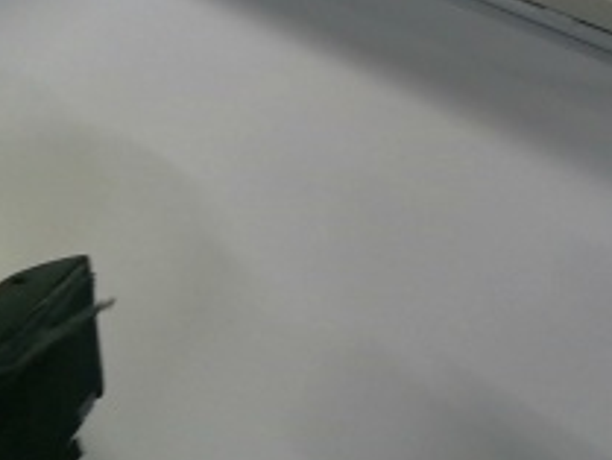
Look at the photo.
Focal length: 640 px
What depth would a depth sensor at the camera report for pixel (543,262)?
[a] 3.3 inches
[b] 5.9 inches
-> b
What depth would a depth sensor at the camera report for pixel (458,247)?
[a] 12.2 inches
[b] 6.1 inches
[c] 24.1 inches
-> b
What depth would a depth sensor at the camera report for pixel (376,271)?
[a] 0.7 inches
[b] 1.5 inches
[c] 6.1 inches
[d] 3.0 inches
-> c
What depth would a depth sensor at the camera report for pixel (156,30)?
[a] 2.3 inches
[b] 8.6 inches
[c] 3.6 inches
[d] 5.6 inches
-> b
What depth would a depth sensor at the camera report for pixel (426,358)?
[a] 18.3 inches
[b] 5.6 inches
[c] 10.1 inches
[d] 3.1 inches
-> b
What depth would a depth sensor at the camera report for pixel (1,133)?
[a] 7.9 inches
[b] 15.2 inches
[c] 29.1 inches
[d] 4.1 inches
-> a
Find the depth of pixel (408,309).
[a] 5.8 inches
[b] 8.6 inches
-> a
